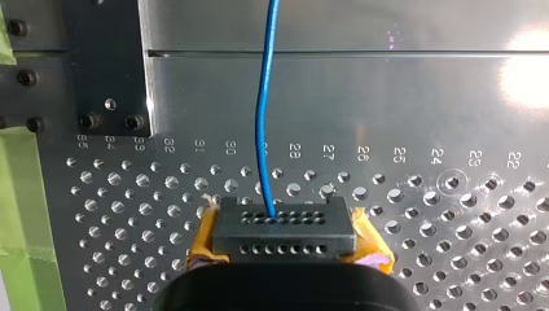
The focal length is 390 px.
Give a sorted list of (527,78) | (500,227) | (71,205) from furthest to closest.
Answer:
1. (71,205)
2. (500,227)
3. (527,78)

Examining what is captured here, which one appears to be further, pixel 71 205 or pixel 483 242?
pixel 71 205

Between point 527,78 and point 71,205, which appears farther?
point 71,205

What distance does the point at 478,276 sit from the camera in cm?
23.6

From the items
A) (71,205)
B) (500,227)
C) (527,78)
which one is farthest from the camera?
(71,205)

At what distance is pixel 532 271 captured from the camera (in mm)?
229

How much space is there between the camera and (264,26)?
0.215 m

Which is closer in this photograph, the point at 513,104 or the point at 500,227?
the point at 513,104

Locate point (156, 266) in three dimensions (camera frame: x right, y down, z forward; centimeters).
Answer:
(-8.4, 7.0, 27.4)

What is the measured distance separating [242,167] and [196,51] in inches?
2.91

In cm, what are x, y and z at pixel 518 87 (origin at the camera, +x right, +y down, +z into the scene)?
(12.5, -4.1, 20.2)

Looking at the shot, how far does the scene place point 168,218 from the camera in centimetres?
26.1

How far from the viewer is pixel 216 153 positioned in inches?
9.52

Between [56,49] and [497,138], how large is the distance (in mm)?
262

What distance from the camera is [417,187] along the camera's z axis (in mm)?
227

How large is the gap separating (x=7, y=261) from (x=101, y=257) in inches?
3.18

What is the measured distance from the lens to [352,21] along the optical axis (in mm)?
207

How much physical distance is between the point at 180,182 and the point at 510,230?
20.0 centimetres

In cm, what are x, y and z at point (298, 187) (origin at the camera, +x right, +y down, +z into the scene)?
(1.4, 1.3, 23.9)

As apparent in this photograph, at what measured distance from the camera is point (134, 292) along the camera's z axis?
284 millimetres

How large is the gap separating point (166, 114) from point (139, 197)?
6.1 cm

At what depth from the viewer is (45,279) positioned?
11.61 inches

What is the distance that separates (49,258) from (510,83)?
1.051 ft
